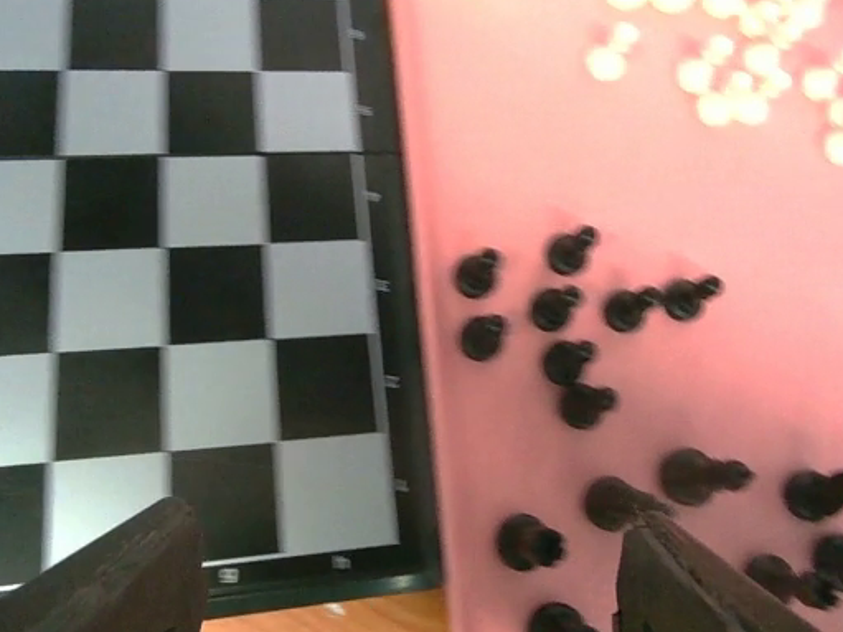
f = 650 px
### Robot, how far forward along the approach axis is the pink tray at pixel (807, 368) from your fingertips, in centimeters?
approx. 14 cm

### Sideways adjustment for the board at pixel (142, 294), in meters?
left 0.09 m

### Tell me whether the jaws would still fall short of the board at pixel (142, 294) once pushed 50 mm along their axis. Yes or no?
yes

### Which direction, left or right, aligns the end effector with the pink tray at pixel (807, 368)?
right

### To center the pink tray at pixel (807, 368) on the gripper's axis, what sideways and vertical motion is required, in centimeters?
right 15 cm, down 5 cm

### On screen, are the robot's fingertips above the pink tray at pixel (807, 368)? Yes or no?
no

